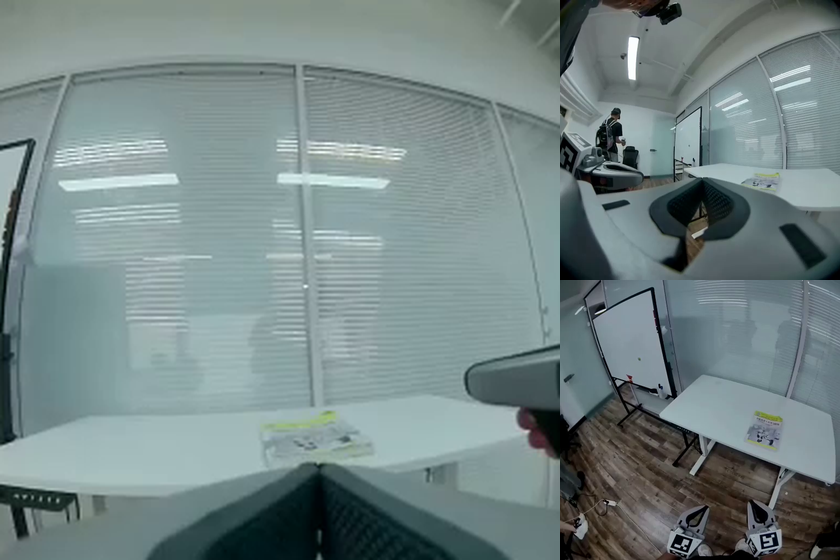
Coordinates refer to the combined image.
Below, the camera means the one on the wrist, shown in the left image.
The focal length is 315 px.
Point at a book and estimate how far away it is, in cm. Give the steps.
Position in the image: (316, 439)
Opposite edges: (261, 442), (364, 436)
Size in the image = √((364 - 261)² + (442 - 436)²) = 103 px
True size ≈ 20.4 cm
Depth = focal length · true size / size in the image = 315 · 20.4 / 103 = 62.4 cm
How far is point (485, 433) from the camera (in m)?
0.57
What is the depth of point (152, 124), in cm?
110.9
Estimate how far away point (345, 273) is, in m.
1.16
